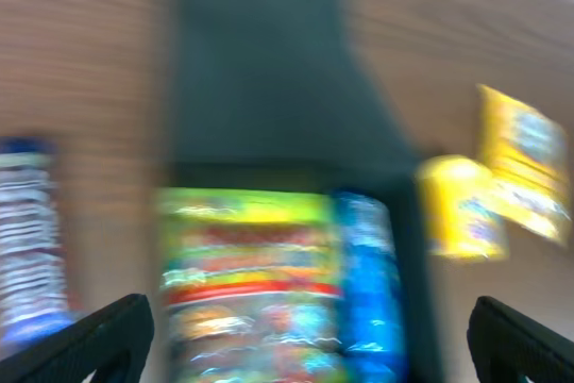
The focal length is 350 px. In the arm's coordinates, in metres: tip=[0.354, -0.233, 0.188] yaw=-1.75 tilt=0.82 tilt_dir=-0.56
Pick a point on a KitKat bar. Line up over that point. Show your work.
KitKat bar: pixel (15, 198)
Where the gripper would land: (215, 301)
Gap right in the image ≈ -0.132 m
Gap up in the image ≈ 0.061 m
Image right, in the arm's axes = (cos(yaw), sin(yaw)) = (cos(-1.75), sin(-1.75)) = (-0.178, -0.984)
Image up, in the arm's axes = (-sin(yaw), cos(yaw)) = (0.984, -0.178)
Move = gap right × image right + gap up × image up = -0.132 × (-0.178, -0.984) + 0.061 × (0.984, -0.178) = (0.084, 0.119) m
New position = tip + move = (0.354, -0.233) + (0.084, 0.119) = (0.438, -0.114) m
Length of the move = √(0.084² + 0.119²) = 0.146 m
Already lined up (within 0.02 m)? 0.146 ≥ 0.02, so no
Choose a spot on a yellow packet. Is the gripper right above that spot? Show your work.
Yellow packet: pixel (467, 237)
Where the gripper would land: (215, 301)
Gap right in the image ≈ 0.211 m
Gap up in the image ≈ 0.057 m
Image right, in the arm's axes = (cos(yaw), sin(yaw)) = (cos(-1.75), sin(-1.75)) = (-0.178, -0.984)
Image up, in the arm's axes = (-sin(yaw), cos(yaw)) = (0.984, -0.178)
Move = gap right × image right + gap up × image up = 0.211 × (-0.178, -0.984) + 0.057 × (0.984, -0.178) = (0.019, -0.218) m
New position = tip + move = (0.354, -0.233) + (0.019, -0.218) = (0.373, -0.451) m
Length of the move = √(0.019² + (-0.218)²) = 0.219 m
Lined up (within 0.02 m)? 0.219 ≥ 0.02, so no
